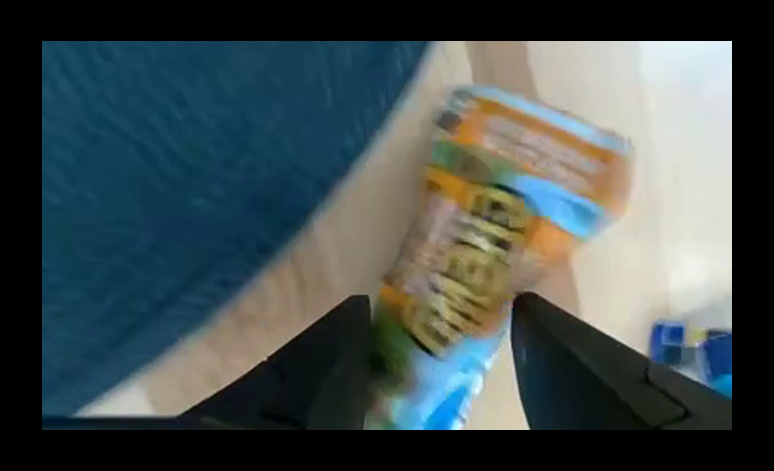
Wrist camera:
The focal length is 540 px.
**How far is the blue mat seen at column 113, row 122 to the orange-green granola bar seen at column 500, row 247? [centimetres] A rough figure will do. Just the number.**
8

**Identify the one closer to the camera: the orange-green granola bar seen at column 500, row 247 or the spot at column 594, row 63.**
orange-green granola bar seen at column 500, row 247

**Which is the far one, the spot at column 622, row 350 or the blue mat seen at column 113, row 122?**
blue mat seen at column 113, row 122

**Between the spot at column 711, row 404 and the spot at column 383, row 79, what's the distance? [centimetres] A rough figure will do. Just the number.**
8

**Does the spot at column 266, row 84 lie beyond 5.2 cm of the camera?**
yes

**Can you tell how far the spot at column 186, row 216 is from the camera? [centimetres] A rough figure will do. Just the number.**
11

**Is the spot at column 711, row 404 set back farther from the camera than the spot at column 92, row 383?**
no

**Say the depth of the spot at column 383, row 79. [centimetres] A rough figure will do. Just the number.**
11

